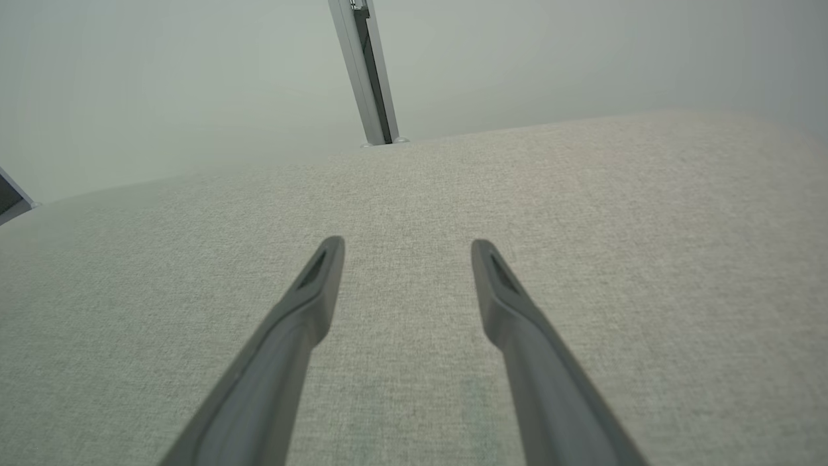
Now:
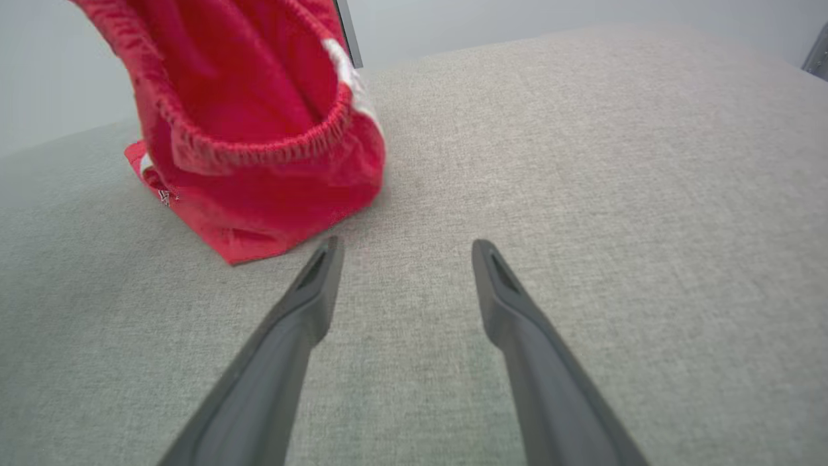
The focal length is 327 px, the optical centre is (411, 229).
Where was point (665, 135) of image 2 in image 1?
[768, 291]
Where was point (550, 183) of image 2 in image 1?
[637, 356]
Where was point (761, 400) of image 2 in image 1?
out of view
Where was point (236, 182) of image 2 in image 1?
hidden
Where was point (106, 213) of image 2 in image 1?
[127, 319]
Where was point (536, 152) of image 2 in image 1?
[614, 303]
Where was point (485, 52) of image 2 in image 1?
[535, 142]
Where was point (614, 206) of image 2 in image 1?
[722, 404]
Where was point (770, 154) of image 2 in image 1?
out of view
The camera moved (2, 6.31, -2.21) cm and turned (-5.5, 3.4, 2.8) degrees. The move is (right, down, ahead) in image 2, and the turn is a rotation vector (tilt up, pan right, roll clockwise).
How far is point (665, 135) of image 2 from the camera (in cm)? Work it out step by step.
Match in image 1: (768, 291)
Lens distortion: too large to triangulate
Estimated depth ≈ 19.0 cm
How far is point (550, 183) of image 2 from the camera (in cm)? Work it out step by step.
Match in image 1: (637, 356)
Lens distortion: small
Without the rotation = (637, 356) rotated by (5.5, -3.4, -2.8) degrees = (608, 307)
Disparity in y = 307 - 183 = 124 px
Pixels from centre = 307 - 229 = 78 px
Depth = (focal length * move down - pixels from centre * move ahead) / disparity = (327 * 6.31 - 78 * (-2.21)) / 124 = (2063.37 - (-172.38)) / 124 = 2235.75 / 124 = 18.0 cm
